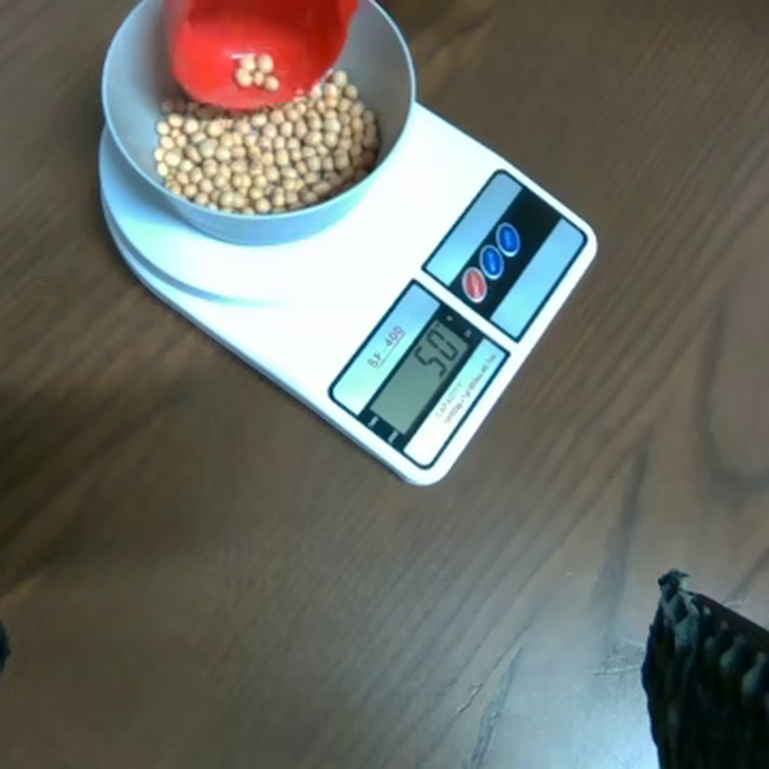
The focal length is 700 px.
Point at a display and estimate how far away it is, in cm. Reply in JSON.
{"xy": [426, 370], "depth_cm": 30.6}
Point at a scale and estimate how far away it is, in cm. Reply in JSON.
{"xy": [389, 312], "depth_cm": 30.9}
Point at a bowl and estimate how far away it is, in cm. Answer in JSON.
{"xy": [137, 75], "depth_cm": 28.2}
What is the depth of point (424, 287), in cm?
31.4
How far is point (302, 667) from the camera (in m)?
0.28
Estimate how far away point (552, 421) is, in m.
0.32
